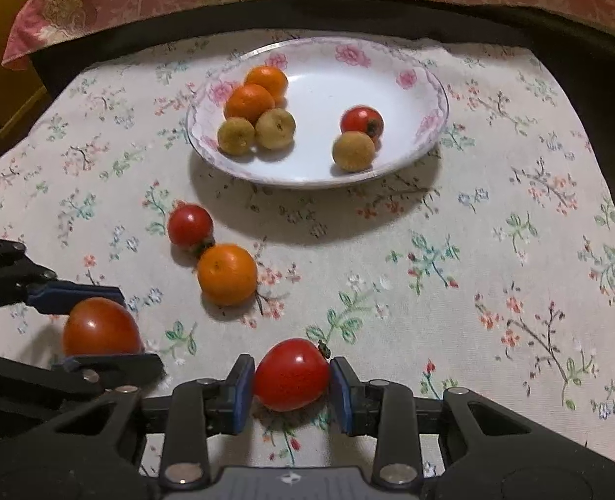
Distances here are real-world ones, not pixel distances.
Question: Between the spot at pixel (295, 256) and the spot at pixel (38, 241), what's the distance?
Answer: Close to 207 mm.

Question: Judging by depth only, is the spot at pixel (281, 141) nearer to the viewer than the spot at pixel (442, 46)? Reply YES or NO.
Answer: YES

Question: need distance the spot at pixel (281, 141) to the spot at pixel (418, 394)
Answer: Roughly 171 mm in a straight line.

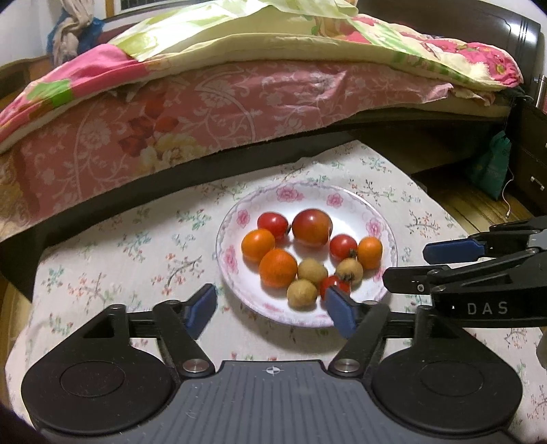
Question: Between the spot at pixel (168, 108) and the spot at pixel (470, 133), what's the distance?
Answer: Close to 906 mm.

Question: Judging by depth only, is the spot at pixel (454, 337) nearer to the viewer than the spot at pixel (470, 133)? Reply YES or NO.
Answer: YES

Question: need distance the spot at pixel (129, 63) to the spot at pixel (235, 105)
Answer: Roughly 150 mm in a straight line.

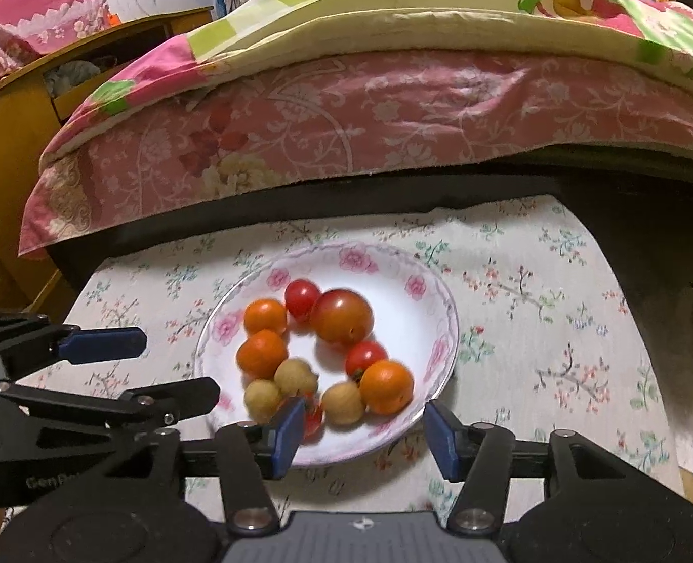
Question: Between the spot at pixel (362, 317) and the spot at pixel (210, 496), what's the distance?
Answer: Close to 154 mm.

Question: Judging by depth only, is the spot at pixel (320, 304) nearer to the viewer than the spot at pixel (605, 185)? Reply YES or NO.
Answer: YES

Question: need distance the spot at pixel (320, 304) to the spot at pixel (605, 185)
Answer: Roughly 310 mm in a straight line.

